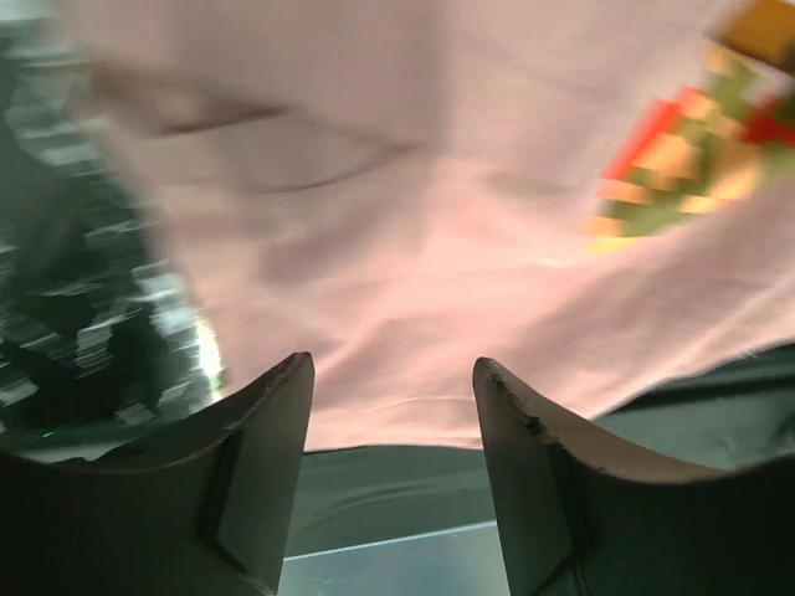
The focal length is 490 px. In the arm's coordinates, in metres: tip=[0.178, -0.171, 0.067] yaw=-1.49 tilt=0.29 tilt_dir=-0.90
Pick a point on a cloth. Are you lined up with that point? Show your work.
Cloth: pixel (385, 229)
Going straight down, the gripper lands at: (359, 255)
Gap right in the image ~ 0.011 m
Gap up in the image ~ 0.011 m
Image right, in the arm's axes = (cos(yaw), sin(yaw)) = (cos(-1.49), sin(-1.49)) = (0.081, -0.997)
Image up, in the arm's axes = (-sin(yaw), cos(yaw)) = (0.997, 0.081)
Move = gap right * image right + gap up * image up = 0.011 * (0.081, -0.997) + 0.011 * (0.997, 0.081) = (0.012, -0.010) m
Goal = tip + move = (0.178, -0.171) + (0.012, -0.010) = (0.190, -0.181) m
Length of the move = sqrt(0.012**2 + (-0.010)**2) = 0.016 m
Lined up (within 0.02 m)? 0.016 < 0.02, so yes
